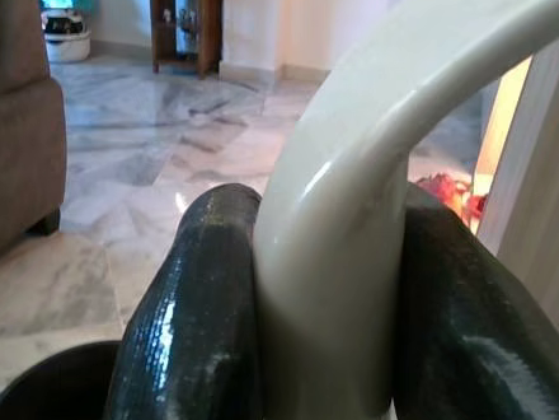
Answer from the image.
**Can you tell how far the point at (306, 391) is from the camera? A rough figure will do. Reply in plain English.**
The range from the camera to the point at (306, 391) is 7 centimetres.

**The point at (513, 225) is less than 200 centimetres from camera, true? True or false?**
True.

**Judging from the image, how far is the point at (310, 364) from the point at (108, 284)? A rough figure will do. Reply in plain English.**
Between the point at (310, 364) and the point at (108, 284), the distance is 132 centimetres.

